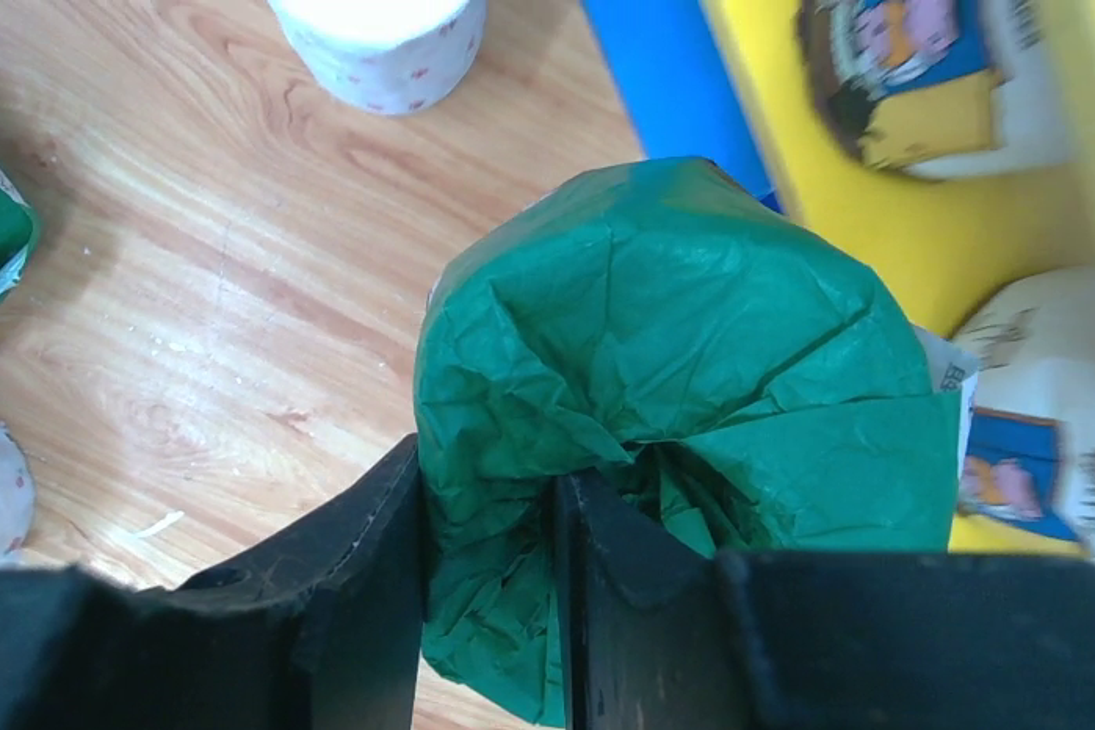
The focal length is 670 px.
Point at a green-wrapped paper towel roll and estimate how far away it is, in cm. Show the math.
Location: (666, 345)
Edge pixels: (431, 513), (893, 302)
Size in pixels = sqrt((893 - 431)**2 + (513 - 302)**2) = 508 px
Actual size ~ 8.4 cm
Distance from the camera = focal length * actual size / size in pixels = 670 * 8.4 / 508 = 11.1 cm
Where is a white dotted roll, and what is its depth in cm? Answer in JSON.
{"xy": [386, 50], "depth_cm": 27.4}
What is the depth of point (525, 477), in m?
0.117
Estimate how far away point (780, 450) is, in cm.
10.8
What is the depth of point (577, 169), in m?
0.398
